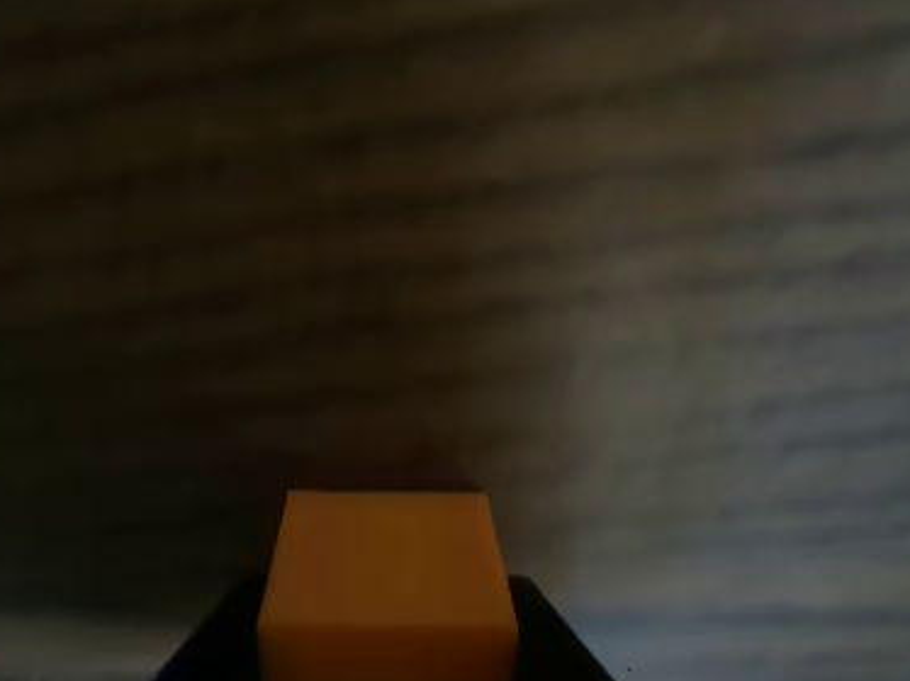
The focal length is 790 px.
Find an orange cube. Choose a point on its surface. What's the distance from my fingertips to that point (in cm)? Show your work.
Where the fingertips would meet: pixel (378, 624), depth ≈ 9.6 cm
Orange cube: pixel (385, 618), depth ≈ 7.6 cm
Forward = object depth - fingertip depth = 7.6 - 9.6 = -2.0 cm
Right of the fingertips ≈ 0.1 cm
Down from the fingertips ≈ -0.8 cm
Distance = √(forward² + right² + down²) = √((-2.0)² + 0.1² + (-0.8)²) = 2.2 cm
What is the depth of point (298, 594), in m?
0.080
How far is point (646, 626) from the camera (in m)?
0.111
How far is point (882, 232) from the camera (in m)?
0.095
